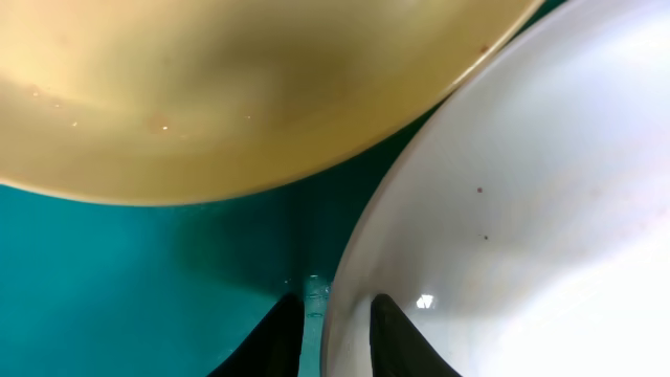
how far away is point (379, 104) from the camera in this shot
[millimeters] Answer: I'd estimate 72 mm.
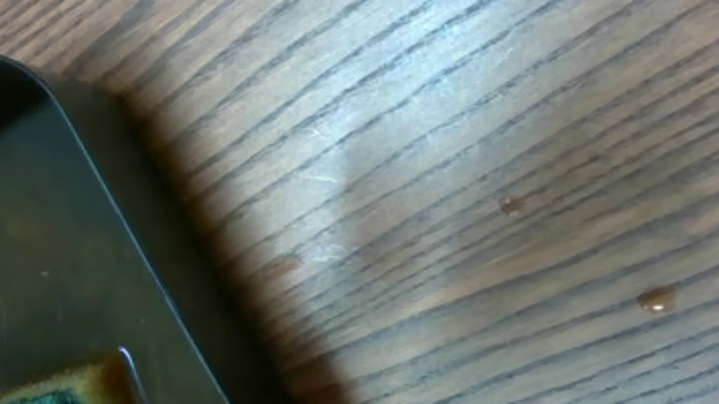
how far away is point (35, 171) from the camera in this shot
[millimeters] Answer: I'd estimate 211 mm.
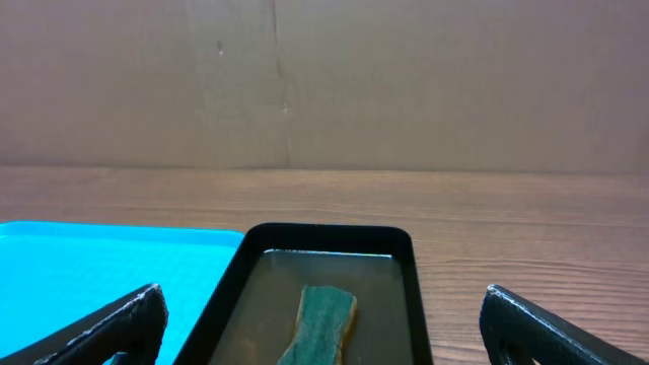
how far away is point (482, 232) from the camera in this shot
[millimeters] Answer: I'd estimate 432 mm.
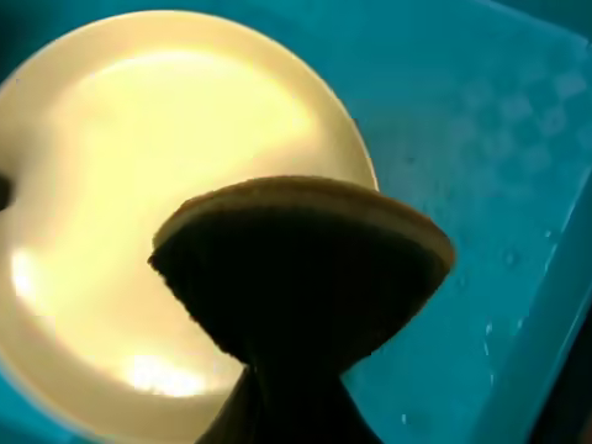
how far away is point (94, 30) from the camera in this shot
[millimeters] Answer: I'd estimate 170 mm.
